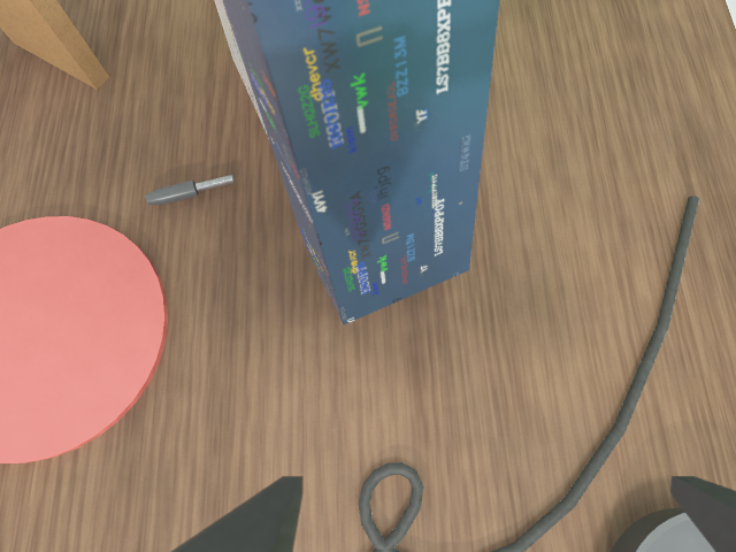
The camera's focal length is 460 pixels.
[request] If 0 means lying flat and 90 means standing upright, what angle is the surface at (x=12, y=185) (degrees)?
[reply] 0
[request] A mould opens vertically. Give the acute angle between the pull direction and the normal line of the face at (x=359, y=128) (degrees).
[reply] 69
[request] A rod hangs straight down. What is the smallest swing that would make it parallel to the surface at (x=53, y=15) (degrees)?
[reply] 0
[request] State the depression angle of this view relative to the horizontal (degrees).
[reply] 72
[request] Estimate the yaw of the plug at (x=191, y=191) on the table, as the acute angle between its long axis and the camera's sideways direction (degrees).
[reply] 17
